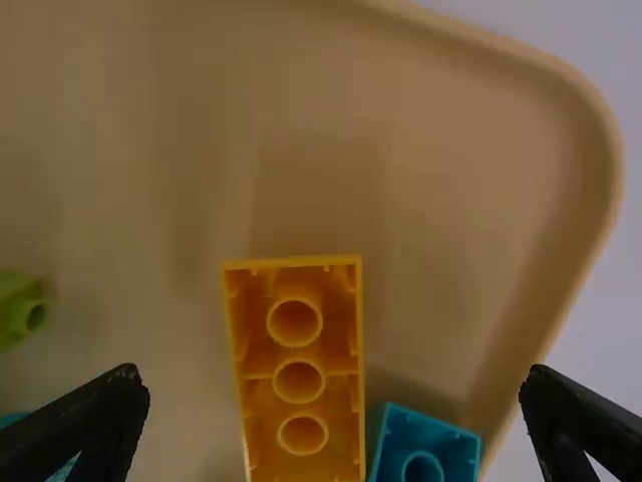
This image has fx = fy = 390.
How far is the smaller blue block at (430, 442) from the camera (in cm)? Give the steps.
Physical size ≈ 3.2 cm
Edge pixels: (371, 442), (479, 442)
Size in the image = 479 - 371 = 108 px
Depth = focal length · physical size / size in the image = 390 · 3.2 / 108 = 11.6 cm
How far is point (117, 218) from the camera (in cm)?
10.7
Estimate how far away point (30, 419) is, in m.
0.07
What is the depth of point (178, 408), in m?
0.12
